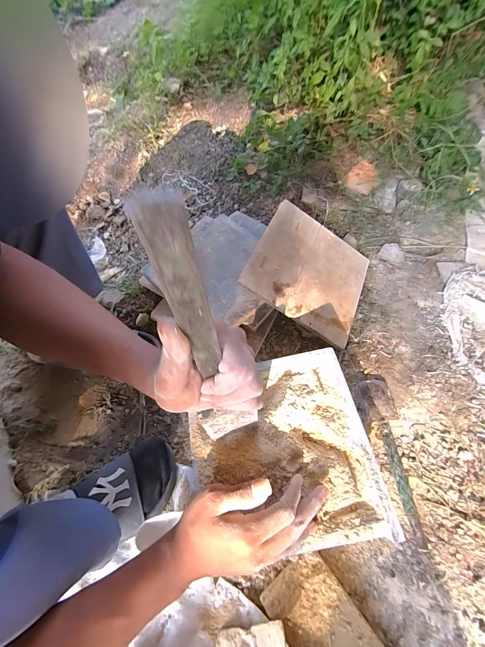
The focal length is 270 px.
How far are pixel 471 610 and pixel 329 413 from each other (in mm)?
319

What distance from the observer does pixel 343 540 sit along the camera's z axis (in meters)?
0.295

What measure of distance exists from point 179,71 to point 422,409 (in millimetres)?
1248

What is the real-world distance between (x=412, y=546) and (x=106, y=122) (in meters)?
1.399

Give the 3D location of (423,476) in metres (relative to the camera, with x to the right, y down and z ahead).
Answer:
(0.291, 0.246, 0.427)

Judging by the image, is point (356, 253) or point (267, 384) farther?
point (356, 253)

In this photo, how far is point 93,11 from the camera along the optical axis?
4.428 ft

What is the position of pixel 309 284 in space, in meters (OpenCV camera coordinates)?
(0.138, -0.080, 0.546)

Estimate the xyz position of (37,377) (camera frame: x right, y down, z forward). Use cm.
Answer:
(-41.4, 10.8, 53.5)

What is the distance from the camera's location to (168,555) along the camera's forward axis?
257 mm

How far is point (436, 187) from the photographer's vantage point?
69.6 cm

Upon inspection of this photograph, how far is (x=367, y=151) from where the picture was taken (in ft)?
2.472

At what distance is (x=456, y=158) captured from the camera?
69.3 cm

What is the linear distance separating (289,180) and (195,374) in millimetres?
726

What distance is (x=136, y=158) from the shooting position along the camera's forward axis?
2.733 feet

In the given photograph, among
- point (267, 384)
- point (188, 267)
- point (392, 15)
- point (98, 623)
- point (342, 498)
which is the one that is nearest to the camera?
point (188, 267)

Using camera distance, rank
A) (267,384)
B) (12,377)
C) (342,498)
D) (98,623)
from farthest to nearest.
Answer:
(12,377), (267,384), (342,498), (98,623)

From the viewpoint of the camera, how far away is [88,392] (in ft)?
1.767

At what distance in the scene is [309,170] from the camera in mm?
756

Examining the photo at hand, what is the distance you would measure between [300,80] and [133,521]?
3.697ft

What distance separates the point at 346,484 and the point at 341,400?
0.100m

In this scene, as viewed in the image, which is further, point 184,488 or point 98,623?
point 184,488

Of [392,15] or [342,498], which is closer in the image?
[342,498]
